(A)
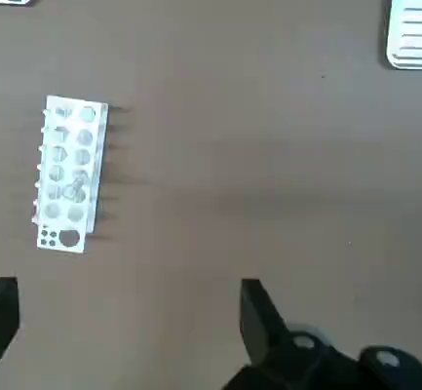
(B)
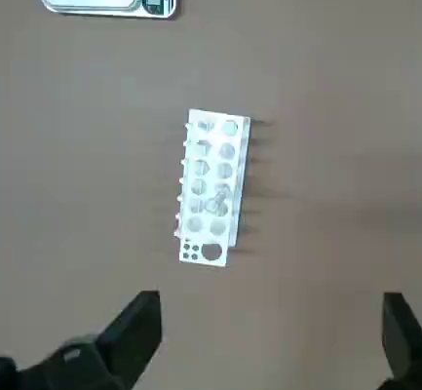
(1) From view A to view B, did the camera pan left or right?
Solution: left
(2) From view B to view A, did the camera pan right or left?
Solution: right
